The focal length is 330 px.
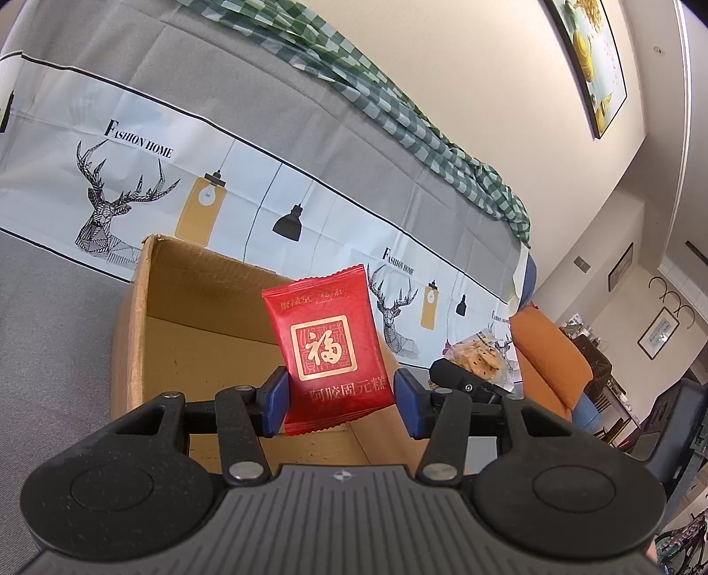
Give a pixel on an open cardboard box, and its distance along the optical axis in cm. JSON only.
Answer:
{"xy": [136, 335], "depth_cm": 17.7}

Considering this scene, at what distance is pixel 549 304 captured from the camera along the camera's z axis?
2731 mm

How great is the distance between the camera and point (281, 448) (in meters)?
0.309

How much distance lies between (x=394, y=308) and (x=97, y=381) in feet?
2.117

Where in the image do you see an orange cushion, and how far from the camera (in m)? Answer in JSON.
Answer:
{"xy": [549, 354], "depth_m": 1.166}

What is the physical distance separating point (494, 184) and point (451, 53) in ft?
1.447

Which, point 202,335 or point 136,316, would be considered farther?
point 202,335

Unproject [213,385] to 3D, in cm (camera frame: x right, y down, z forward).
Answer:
(-13.6, 9.3, 31.5)

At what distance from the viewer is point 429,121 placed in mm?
784

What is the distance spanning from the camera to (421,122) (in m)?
0.677

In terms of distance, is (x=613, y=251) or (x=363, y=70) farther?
(x=613, y=251)

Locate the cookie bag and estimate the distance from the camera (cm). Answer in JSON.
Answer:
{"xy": [478, 354], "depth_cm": 21.7}

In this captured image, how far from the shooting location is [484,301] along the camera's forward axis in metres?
1.087

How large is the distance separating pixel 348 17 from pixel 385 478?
0.841m

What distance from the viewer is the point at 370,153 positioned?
64.3cm

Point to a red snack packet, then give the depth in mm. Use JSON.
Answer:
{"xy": [332, 345], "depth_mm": 152}

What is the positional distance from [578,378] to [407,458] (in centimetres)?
122.0

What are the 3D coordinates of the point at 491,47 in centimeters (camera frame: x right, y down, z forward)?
(44.6, -75.6, 71.5)

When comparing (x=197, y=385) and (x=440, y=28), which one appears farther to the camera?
(x=440, y=28)

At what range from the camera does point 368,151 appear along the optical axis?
2.101 ft

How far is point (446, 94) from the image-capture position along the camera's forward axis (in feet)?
2.549
